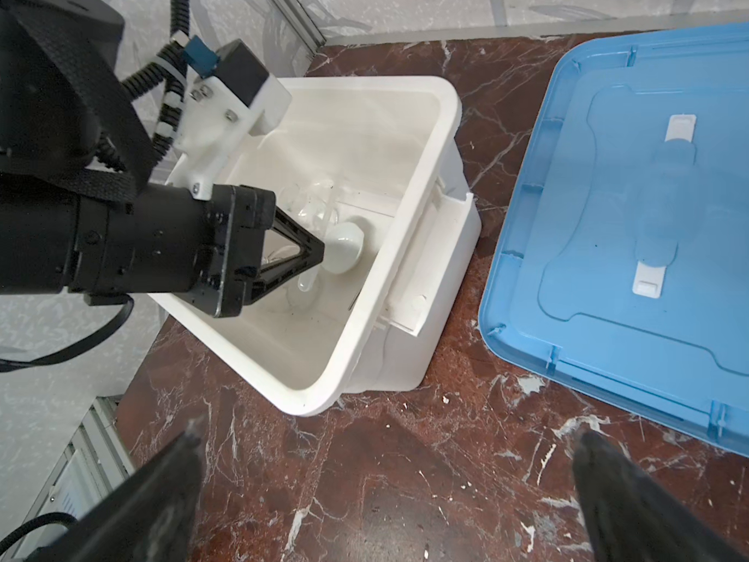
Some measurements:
The gap between the jaw tips and the blue lid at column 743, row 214 is about 35 centimeters.
